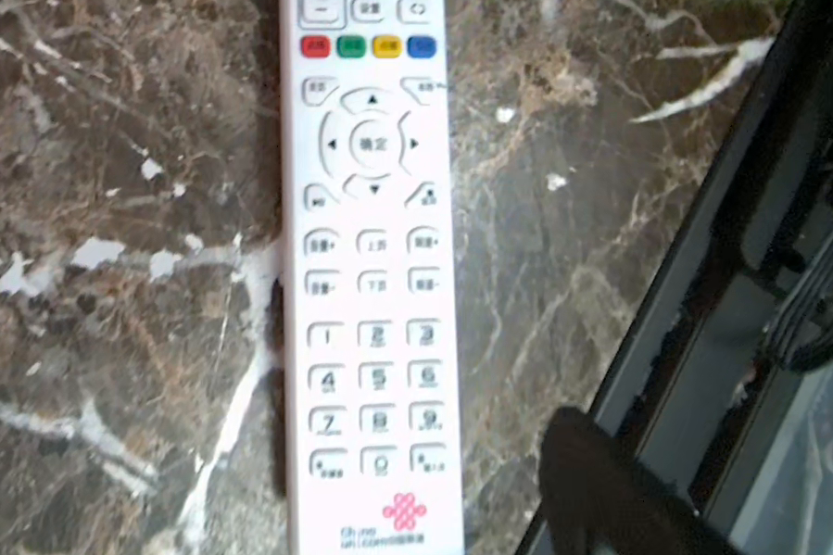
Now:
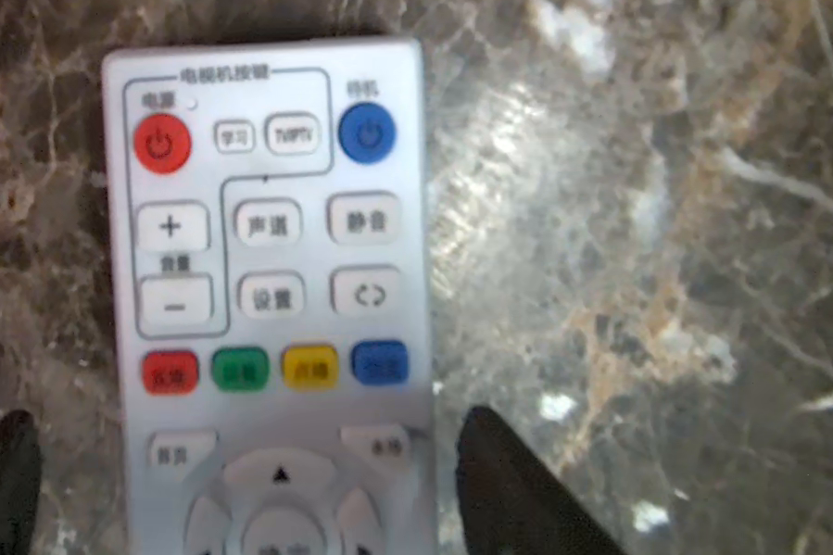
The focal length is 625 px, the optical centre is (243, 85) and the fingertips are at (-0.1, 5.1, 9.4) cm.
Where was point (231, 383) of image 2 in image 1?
[346, 52]
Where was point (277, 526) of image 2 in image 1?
[370, 127]
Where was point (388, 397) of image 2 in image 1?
[426, 64]
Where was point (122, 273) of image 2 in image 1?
out of view
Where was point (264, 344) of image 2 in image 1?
[363, 34]
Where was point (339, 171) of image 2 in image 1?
out of view
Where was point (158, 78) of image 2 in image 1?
out of view
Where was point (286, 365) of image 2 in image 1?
[375, 44]
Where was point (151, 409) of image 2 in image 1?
[305, 65]
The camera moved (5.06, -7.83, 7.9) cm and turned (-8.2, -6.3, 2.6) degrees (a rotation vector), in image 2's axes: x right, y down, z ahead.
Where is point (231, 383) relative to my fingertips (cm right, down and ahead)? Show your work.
Match in image 1: (346, 52)
Lens distortion: small
Corrected for the turn = (346, 52) rotated by (8.2, 6.3, -2.6) degrees = (417, -48)
Disparity in y = -48 - 383 = -431 px
Pixels from centre = -48 - 85 = -133 px
Depth = (focal length * move down - pixels from centre * move ahead) / disparity = (625 * (-7.83) - (-133) * 7.9) / (-431) = (-4893.75 - (-1050.7)) / (-431) = -3843.05 / (-431) = 8.9 cm
Right of the camera: about -0.2 cm
Down from the camera: about 4.0 cm
Offset = (right, down, depth) - fingertips = (-0.2, 4.0, 8.9) - (-0.1, 5.1, 9.4) = (-0.1, -1.1, -0.5) cm
Between the fingers? maybe
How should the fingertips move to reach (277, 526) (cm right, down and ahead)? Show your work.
Match in image 1: (370, 127)
Lens distortion: small
Corrected for the turn = (370, 127) rotated by (8.2, 6.3, -2.6) degrees = (444, 30)
Disparity in y = 30 - 526 = -496 px
Pixels from centre = 30 - 85 = -55 px
Depth = (focal length * move down - pixels from centre * move ahead) / disparity = (625 * (-7.83) - (-55) * 7.9) / (-496) = (-4893.75 - (-434.5)) / (-496) = -4459.25 / (-496) = 9.0 cm
Right of the camera: about 0.5 cm
Down from the camera: about 6.0 cm
Offset = (right, down, depth) - fingertips = (0.5, 6.0, 9.0) - (-0.1, 5.1, 9.4) = (0.6, 0.9, -0.4) cm
Between the fingers? yes
